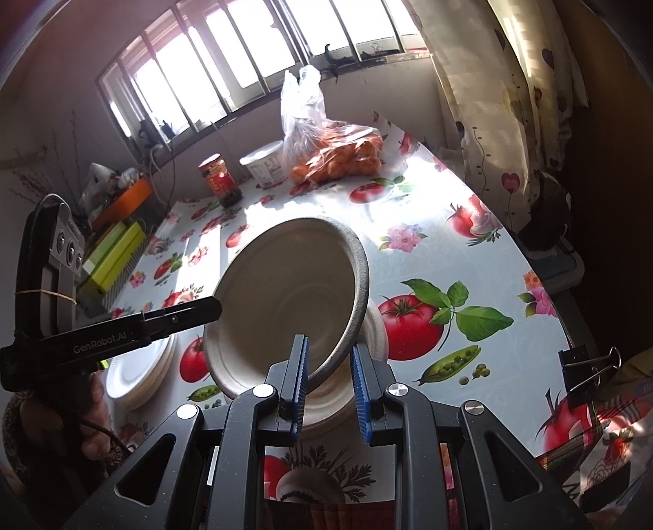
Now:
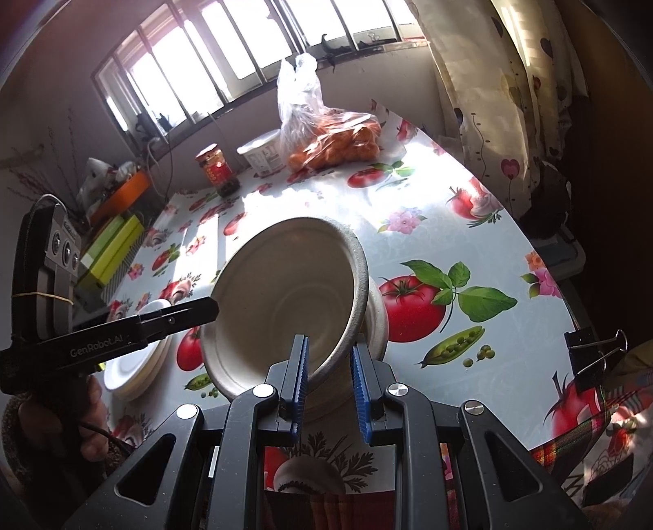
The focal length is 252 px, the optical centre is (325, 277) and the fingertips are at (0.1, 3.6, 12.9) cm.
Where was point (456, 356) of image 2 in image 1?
[452, 374]
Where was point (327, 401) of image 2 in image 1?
[328, 418]
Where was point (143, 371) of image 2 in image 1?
[146, 382]
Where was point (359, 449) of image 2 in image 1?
[359, 461]
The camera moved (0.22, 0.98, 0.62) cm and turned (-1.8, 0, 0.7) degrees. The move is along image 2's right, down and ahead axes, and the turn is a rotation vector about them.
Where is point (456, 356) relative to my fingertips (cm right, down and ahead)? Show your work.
Same point in image 1: (452, 374)
Lens distortion: too large to triangulate
Depth ~ 16.2 cm
Right of the camera ~ 9.6 cm
Down from the camera ~ 5.9 cm
From the fingertips = (right, down, depth) - fingertips = (9.6, 5.9, 16.2) - (0.1, 3.6, 12.9) = (9.5, 2.3, 3.3) cm
Would closing now pinch that exact spot? no
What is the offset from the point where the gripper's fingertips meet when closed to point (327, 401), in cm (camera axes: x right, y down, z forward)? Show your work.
Same point in image 1: (328, 418)
Lens distortion: too large to triangulate
Depth ~ 13.0 cm
Right of the camera ~ 0.1 cm
Down from the camera ~ 7.0 cm
From the fingertips = (right, down, depth) - fingertips = (0.1, 7.0, 13.0) - (0.1, 3.6, 12.9) = (0.0, 3.4, 0.1) cm
Would closing now pinch that exact spot? no
